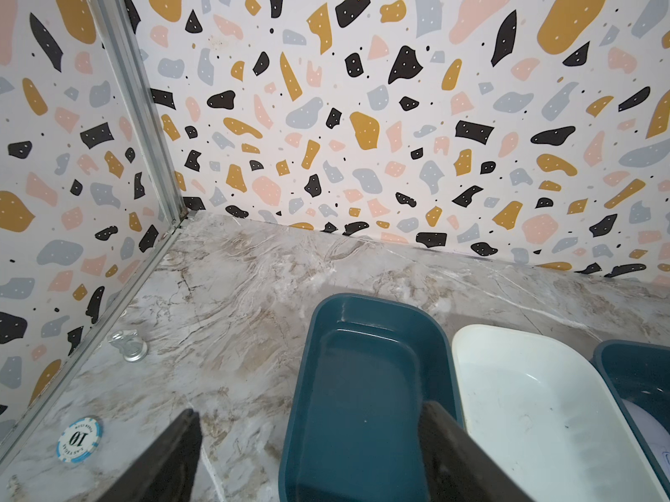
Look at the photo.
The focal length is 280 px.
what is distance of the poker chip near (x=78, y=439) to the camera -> Approximately 26.5 centimeters.
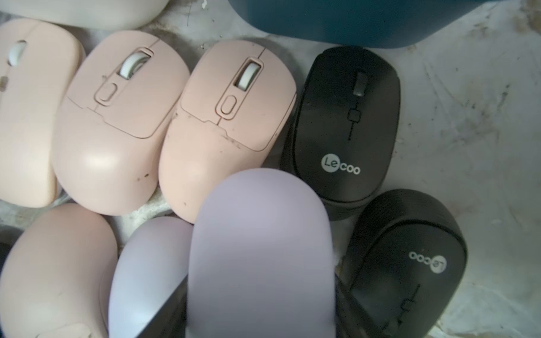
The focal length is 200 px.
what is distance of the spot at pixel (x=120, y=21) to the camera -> Approximately 11.1 centimeters.
